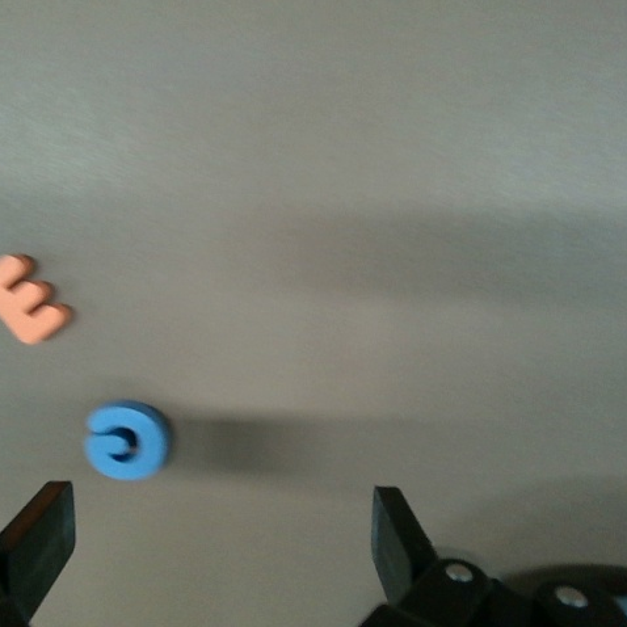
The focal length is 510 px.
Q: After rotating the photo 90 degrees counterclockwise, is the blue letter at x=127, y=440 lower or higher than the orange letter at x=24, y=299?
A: higher
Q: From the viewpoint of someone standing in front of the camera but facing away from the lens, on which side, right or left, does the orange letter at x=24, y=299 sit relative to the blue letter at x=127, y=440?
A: left
